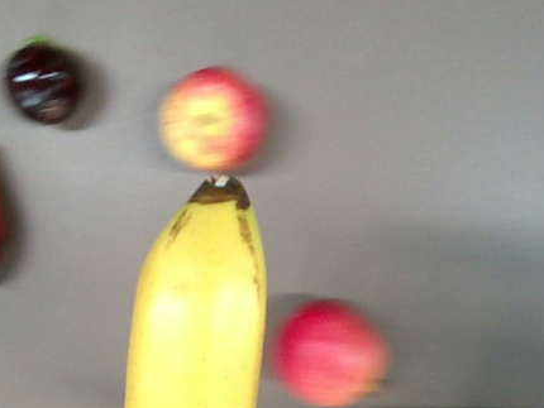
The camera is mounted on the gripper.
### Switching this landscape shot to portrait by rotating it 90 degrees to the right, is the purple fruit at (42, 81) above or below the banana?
above

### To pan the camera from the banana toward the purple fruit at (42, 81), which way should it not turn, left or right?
right

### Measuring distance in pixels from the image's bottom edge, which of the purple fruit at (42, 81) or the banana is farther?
the purple fruit

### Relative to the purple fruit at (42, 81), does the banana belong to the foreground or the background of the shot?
the foreground

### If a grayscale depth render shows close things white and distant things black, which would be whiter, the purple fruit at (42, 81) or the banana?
the banana

